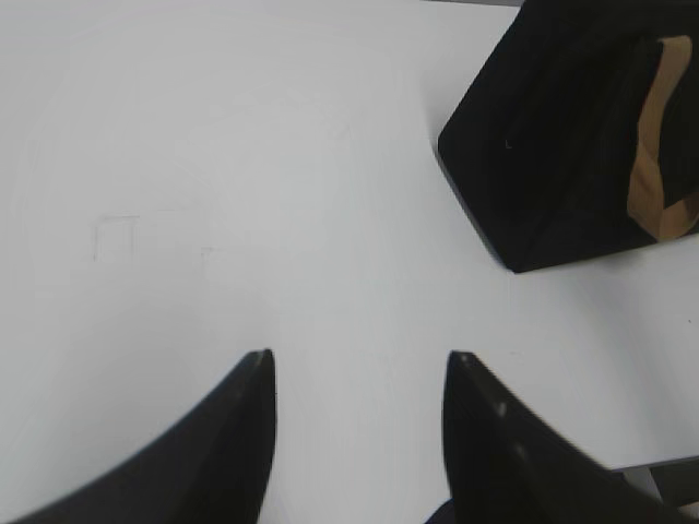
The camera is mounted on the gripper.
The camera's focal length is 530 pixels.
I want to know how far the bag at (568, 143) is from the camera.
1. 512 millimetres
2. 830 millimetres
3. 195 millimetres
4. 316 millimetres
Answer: 4
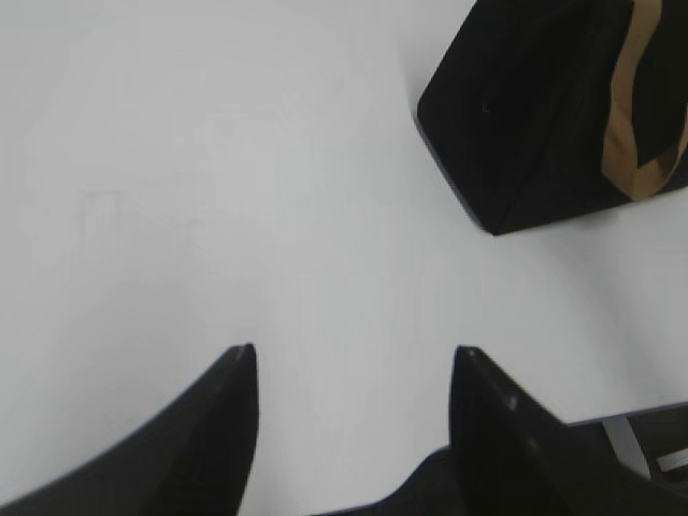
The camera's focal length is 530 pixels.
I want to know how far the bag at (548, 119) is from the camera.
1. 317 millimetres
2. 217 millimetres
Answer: 1
